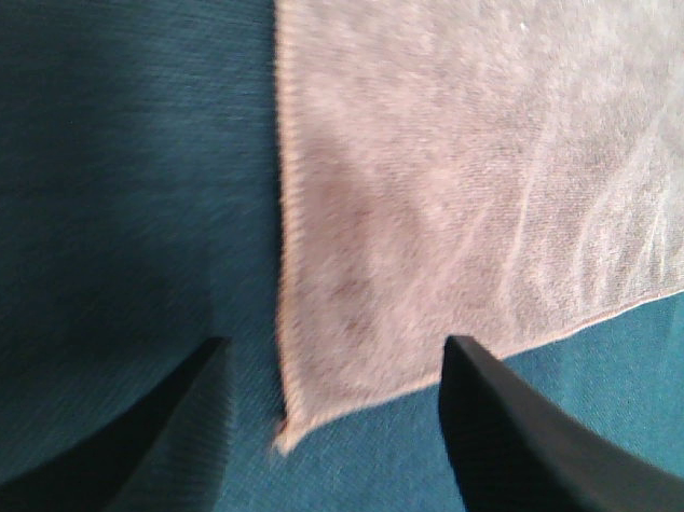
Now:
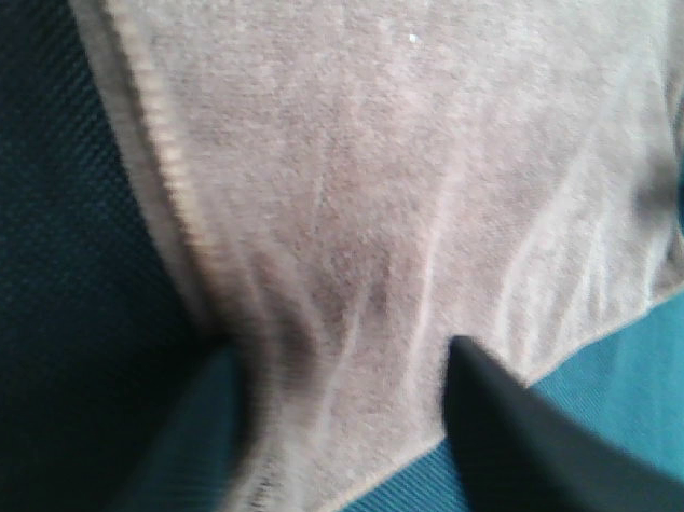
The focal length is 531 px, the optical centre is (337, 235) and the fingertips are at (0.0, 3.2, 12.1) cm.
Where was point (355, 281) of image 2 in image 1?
[474, 200]
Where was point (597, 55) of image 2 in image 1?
[663, 54]
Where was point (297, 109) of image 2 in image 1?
[445, 67]
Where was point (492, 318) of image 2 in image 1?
[571, 258]
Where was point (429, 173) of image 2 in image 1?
[531, 126]
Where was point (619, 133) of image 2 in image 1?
[680, 122]
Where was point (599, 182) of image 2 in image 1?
[662, 162]
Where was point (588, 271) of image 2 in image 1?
[651, 238]
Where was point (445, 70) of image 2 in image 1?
[544, 52]
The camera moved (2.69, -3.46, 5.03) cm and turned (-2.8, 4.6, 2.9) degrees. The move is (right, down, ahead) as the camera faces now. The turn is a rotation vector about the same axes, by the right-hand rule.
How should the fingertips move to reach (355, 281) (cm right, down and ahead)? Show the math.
In image 1: (474, 200)
Lens distortion: small
Corrected for the turn = (474, 200) rotated by (2.8, -4.6, -2.9) degrees = (427, 169)
Shift in y = 169 − 281 = -112 px
Pixels from centre = 169 − 235 = -66 px
Depth = (focal length × move down − pixels from centre × move ahead) ÷ shift = (531 × (-3.46) − (-66) × 5.03) ÷ (-112) = (-1837.26 − (-331.98)) ÷ (-112) = -1505.28 ÷ (-112) = 13.4 cm
Right of the camera = (x − centre x) × depth ÷ focal length = (355 − 337) × 13.4 ÷ 531 = 0.5 cm
Down from the camera = (y − centre y) × depth ÷ focal length = (281 − 235) × 13.4 ÷ 531 = 1.2 cm
From the fingertips = (right, down, depth) − fingertips = (0.5, 1.2, 13.4) − (0.0, 3.2, 12.1) = (0.5, -2.0, 1.3) cm
Between the fingers? no
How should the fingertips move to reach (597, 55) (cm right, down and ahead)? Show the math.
In image 1: (663, 54)
Lens distortion: small
Corrected for the turn = (663, 54) rotated by (2.8, -4.6, -2.9) degrees = (602, 18)
Shift in y = 18 − 55 = -37 px
Pixels from centre = 18 − 235 = -217 px
Depth = (focal length × move down − pixels from centre × move ahead) ÷ shift = (531 × (-3.46) − (-217) × 5.03) ÷ (-37) = (-1837.26 − (-1091.51)) ÷ (-37) = -745.75 ÷ (-37) = 20.2 cm
Right of the camera ≈ 9.8 cm
Down from the camera ≈ -6.8 cm
From the fingertips = (right, down, depth) − fingertips = (9.8, -6.8, 20.2) − (0.0, 3.2, 12.1) = (9.8, -10.0, 8.1) cm
Between the fingers? no
